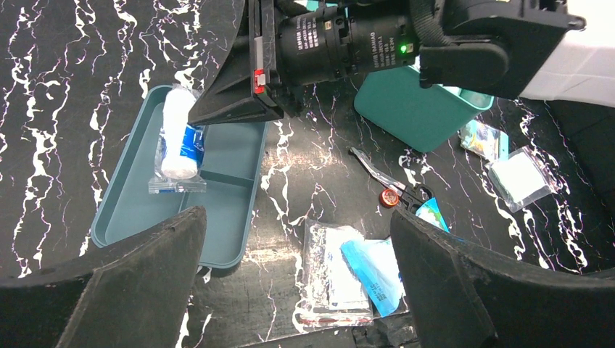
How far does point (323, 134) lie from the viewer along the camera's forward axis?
465 millimetres

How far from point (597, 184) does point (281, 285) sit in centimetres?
59.6

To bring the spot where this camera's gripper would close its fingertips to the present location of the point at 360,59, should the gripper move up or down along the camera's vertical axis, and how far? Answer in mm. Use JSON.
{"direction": "up", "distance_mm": 109}

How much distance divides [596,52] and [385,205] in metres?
0.28

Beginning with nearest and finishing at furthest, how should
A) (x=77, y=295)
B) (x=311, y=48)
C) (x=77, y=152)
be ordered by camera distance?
1. (x=77, y=295)
2. (x=311, y=48)
3. (x=77, y=152)

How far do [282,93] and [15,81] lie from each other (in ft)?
1.20

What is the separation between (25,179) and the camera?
0.34 m

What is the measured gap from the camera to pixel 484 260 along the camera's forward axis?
0.271 feet

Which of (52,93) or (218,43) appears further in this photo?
(218,43)

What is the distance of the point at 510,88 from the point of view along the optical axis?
21.2 centimetres

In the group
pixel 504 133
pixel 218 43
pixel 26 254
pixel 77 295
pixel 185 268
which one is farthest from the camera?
pixel 504 133

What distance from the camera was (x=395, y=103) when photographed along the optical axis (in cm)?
44.0

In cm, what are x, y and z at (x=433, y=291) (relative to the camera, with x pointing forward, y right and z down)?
(10.1, 4.3, 3.7)

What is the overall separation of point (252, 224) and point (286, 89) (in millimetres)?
184

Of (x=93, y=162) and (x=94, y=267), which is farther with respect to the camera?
(x=93, y=162)

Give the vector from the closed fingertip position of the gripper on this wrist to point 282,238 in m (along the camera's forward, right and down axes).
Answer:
(0.236, -0.021, 0.057)

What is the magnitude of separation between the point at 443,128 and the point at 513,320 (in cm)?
41.4

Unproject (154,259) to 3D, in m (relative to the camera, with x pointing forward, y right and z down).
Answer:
(0.098, -0.046, 0.026)

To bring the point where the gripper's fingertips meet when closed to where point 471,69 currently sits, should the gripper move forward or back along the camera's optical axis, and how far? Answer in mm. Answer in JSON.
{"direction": "forward", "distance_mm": 51}

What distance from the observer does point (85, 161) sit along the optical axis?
1.201 ft

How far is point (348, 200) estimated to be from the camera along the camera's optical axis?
429 mm

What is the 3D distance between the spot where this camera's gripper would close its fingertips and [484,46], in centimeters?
15.3

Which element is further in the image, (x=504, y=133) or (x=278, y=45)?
(x=504, y=133)

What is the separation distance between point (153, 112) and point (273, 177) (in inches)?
7.07

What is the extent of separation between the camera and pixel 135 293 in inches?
3.44

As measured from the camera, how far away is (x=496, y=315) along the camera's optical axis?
0.226ft

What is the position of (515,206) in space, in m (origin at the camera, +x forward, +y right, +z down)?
(0.492, 0.339, 0.047)
